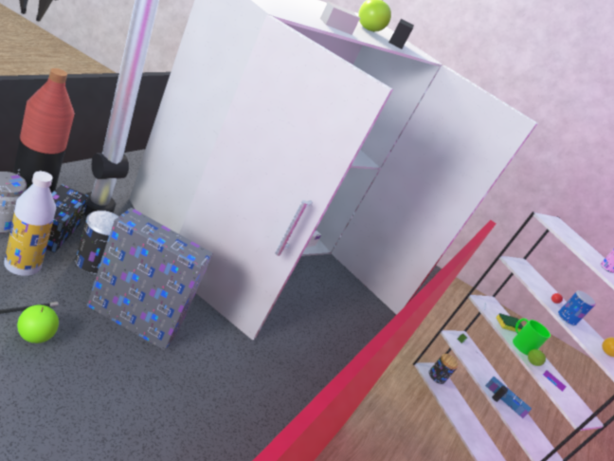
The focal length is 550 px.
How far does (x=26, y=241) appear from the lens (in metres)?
0.96

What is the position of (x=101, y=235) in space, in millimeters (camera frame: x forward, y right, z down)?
(1030, -390, 10)

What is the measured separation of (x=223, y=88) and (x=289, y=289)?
52.2cm

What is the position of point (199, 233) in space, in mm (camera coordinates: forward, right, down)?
(1118, -220, 7)

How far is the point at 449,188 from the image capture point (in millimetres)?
1303

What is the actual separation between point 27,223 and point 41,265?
0.12 metres

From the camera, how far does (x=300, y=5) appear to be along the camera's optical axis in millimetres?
1124

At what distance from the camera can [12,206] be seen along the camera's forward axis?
1031 mm

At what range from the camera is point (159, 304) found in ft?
3.18

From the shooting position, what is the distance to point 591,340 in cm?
202.4

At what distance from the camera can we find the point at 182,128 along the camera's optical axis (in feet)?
3.75

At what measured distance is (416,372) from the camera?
257.2 cm

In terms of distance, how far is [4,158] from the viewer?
1388 mm

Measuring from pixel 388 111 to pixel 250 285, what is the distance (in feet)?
1.93

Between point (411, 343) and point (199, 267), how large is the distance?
2.01 meters

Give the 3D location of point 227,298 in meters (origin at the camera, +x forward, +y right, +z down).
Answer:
(1.132, -0.163, 0.140)

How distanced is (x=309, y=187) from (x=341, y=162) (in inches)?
3.07
